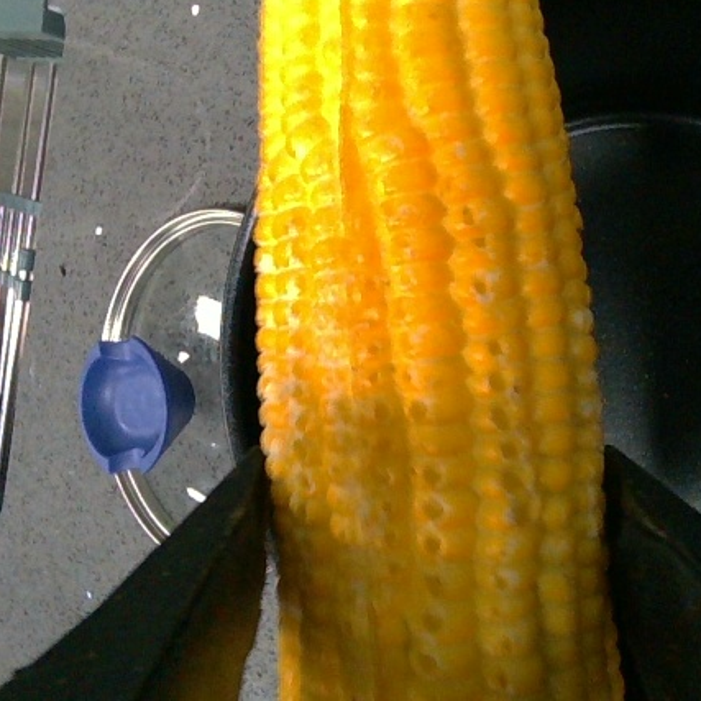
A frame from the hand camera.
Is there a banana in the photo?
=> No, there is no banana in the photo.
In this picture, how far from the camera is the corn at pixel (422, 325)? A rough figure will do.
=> 8 centimeters
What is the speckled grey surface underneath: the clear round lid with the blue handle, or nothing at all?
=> the clear round lid
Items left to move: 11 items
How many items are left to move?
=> 11 items
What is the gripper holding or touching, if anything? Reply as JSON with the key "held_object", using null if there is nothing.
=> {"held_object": "corn cob"}
